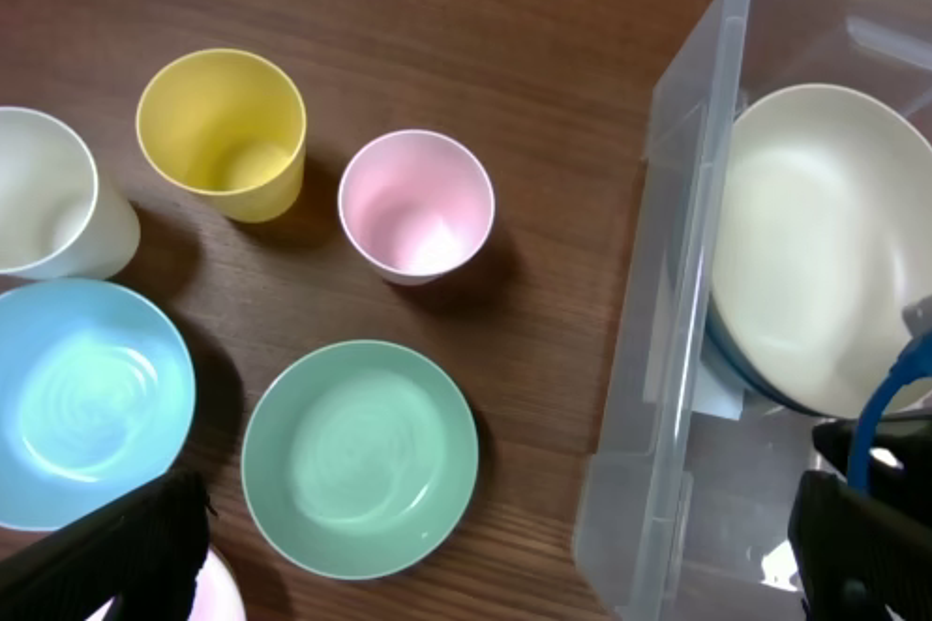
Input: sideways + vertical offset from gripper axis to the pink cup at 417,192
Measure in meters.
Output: left 0.053 m / down 0.040 m
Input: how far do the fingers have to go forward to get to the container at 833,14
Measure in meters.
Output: 0.328 m
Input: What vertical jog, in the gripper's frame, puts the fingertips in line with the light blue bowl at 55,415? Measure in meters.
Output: down 0.134 m
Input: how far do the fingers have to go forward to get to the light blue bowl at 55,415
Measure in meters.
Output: 0.189 m
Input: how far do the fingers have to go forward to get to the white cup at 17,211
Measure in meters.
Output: 0.230 m
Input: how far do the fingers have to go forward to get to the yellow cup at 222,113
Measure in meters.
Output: 0.273 m
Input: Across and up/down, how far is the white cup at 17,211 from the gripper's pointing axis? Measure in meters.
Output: left 0.256 m / down 0.032 m
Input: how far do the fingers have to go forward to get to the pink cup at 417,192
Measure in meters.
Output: 0.284 m
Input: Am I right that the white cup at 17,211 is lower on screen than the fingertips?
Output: no
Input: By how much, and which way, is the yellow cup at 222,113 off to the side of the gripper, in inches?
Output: left 6.2 in
